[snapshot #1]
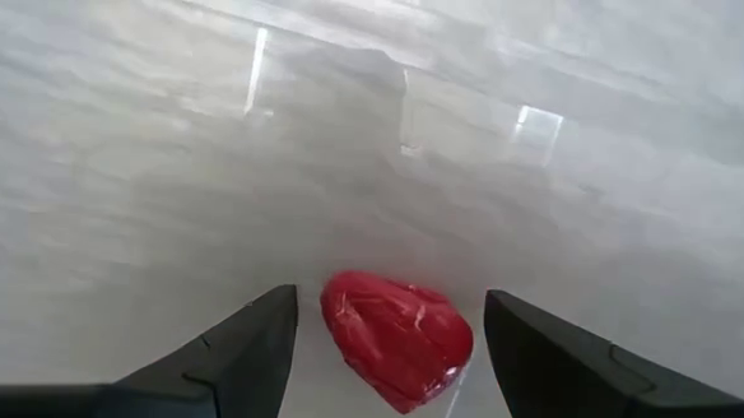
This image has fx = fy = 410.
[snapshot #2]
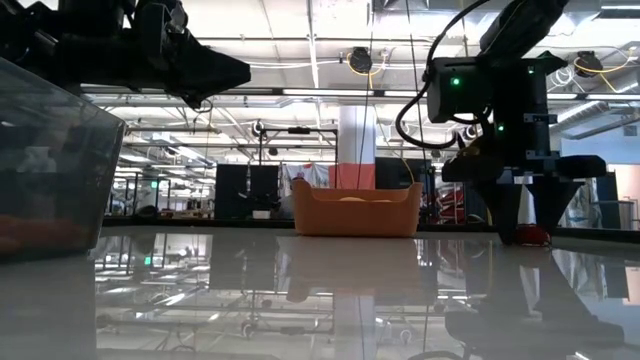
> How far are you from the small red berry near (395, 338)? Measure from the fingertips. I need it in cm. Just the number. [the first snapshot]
1.4
